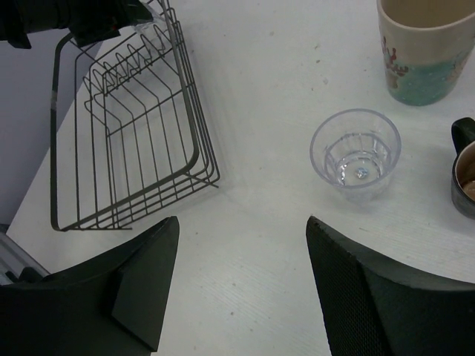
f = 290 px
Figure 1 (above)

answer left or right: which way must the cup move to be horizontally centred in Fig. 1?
left

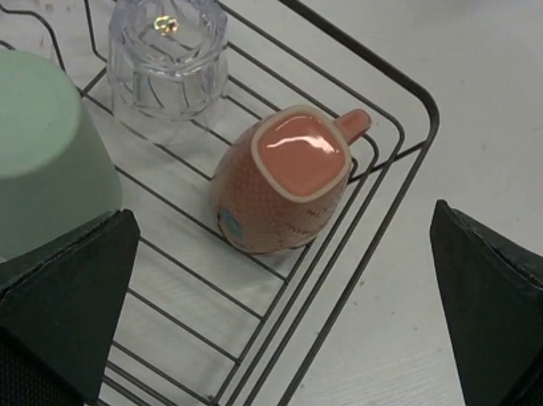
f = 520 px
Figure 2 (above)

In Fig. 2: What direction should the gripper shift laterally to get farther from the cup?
right

